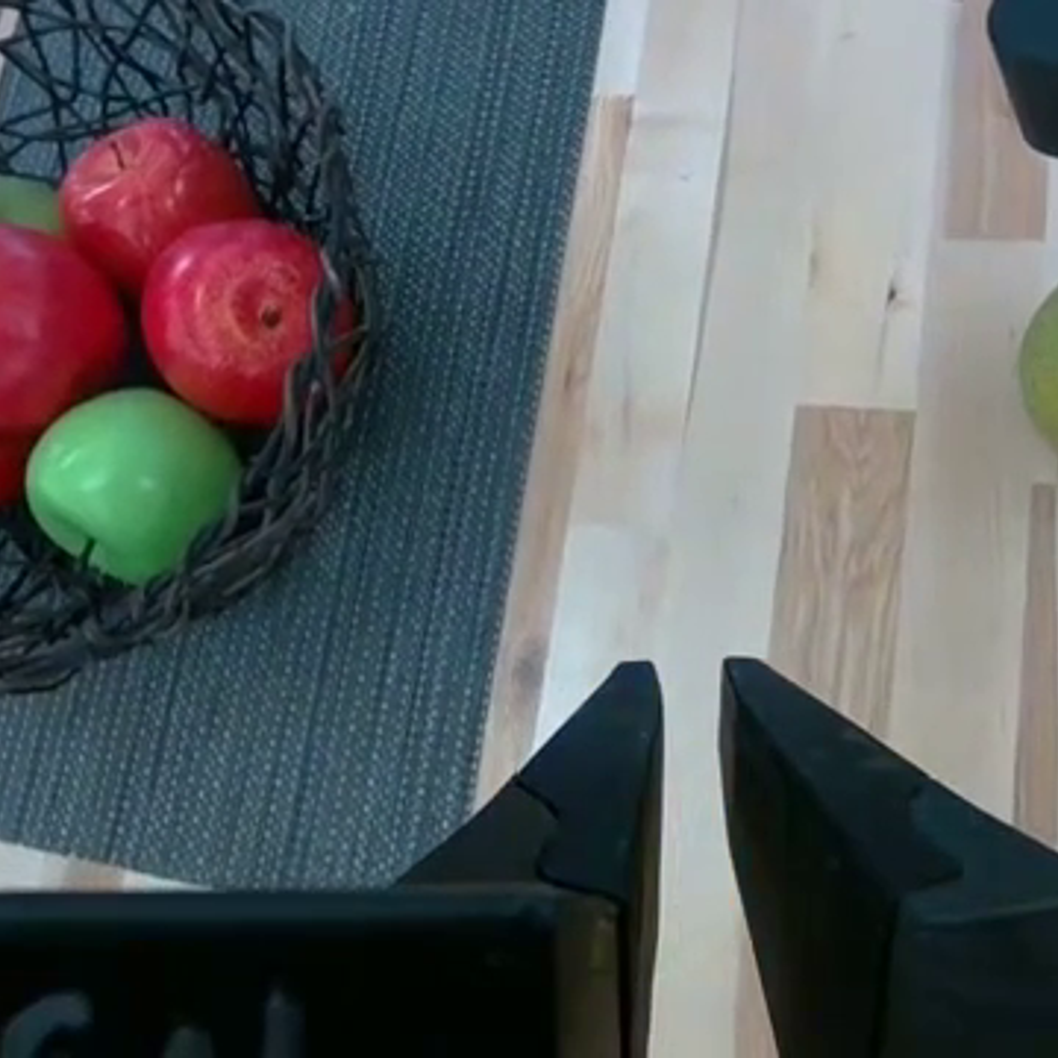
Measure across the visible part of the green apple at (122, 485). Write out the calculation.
True span: about 7.3 cm
Opposite edges: (66, 549), (192, 409)
Apparent span = sqrt((192 - 66)^2 + (549 - 409)^2) = 188 px
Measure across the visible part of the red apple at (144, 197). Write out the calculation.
True span: about 7.2 cm
Opposite edges: (76, 242), (222, 148)
Apparent span = sqrt((222 - 76)^2 + (242 - 148)^2) = 174 px
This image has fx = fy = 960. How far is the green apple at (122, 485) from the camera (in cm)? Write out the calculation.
Depth = focal length * true span / apparent span = 960 * 7.3 / 188 = 37.3 cm
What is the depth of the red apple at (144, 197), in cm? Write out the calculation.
Depth = focal length * true span / apparent span = 960 * 7.2 / 174 = 39.7 cm
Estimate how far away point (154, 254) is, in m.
0.39
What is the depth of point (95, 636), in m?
0.32
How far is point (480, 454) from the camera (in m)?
0.41
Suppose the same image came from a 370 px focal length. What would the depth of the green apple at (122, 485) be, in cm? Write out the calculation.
Depth = focal length * true span / apparent span = 370 * 7.3 / 188 = 14.4 cm
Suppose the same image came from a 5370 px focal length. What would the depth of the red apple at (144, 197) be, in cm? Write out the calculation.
Depth = focal length * true span / apparent span = 5370 * 7.2 / 174 = 222.2 cm
